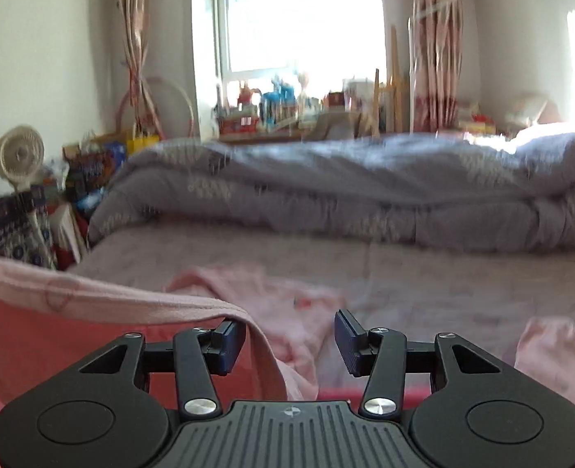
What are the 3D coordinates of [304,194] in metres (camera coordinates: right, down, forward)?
(0.042, -0.099, 0.765)

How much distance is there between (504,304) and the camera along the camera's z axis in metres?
0.471

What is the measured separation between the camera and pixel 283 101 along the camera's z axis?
104.37 inches

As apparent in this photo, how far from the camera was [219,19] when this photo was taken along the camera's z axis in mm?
2393

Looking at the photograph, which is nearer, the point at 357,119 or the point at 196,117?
the point at 357,119

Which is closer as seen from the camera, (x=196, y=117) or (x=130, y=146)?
(x=130, y=146)

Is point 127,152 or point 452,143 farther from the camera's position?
point 127,152

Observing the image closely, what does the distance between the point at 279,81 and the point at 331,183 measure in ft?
7.425

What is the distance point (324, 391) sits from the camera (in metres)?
0.348

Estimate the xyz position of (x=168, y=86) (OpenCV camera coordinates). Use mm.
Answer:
(-933, -1162, 2087)

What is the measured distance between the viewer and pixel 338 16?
2.242 m

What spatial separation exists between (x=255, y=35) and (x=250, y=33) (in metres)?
0.059

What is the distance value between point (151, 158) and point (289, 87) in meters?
2.131

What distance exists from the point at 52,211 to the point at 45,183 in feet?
0.572

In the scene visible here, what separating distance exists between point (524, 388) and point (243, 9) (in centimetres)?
325.2

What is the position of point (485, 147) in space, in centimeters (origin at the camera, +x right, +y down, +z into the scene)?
(59.0, -26.4, 75.0)

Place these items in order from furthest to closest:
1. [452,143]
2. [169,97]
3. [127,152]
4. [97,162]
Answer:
1. [169,97]
2. [127,152]
3. [97,162]
4. [452,143]

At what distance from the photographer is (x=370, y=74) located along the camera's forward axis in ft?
6.759

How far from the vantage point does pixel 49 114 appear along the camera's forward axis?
1447 mm

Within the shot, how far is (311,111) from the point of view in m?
2.613

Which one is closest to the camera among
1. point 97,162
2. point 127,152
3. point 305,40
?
point 97,162

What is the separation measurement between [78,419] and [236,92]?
303.9 cm

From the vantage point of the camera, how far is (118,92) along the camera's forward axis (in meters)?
2.085
